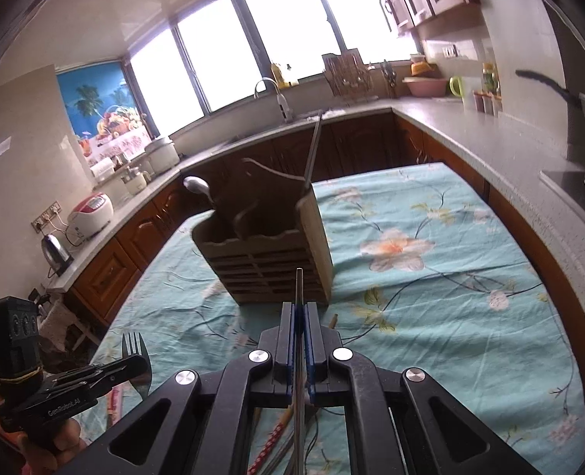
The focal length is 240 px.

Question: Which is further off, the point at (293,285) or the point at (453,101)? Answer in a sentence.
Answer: Of the point at (293,285) and the point at (453,101), the one farther from the camera is the point at (453,101).

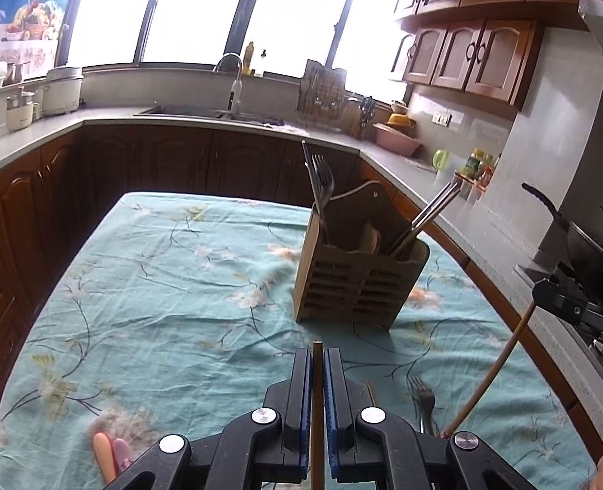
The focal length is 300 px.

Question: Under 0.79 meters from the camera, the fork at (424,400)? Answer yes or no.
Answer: Yes.

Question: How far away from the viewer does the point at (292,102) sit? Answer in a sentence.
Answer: The depth of the point at (292,102) is 1.886 meters.

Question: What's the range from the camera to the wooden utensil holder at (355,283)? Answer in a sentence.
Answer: The image puts the wooden utensil holder at (355,283) at a depth of 0.420 meters.

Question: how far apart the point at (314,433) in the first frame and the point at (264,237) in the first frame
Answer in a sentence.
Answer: From the point at (314,433) in the first frame to the point at (264,237) in the first frame it is 0.195 meters.

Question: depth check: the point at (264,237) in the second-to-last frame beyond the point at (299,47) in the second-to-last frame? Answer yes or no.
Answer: No.

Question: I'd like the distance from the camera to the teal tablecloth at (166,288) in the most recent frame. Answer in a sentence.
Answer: The teal tablecloth at (166,288) in the most recent frame appears at a camera distance of 0.429 meters.

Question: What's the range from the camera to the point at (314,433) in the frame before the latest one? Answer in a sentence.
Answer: The range from the camera to the point at (314,433) in the frame before the latest one is 0.156 meters.

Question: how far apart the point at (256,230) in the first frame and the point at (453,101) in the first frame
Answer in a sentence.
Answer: The vector from the point at (256,230) in the first frame to the point at (453,101) in the first frame has a length of 1.259 meters.

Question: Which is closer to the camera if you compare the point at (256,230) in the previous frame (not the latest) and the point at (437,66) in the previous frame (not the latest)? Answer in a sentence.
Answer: Of the point at (256,230) in the previous frame (not the latest) and the point at (437,66) in the previous frame (not the latest), the lower depth value goes to the point at (256,230) in the previous frame (not the latest).

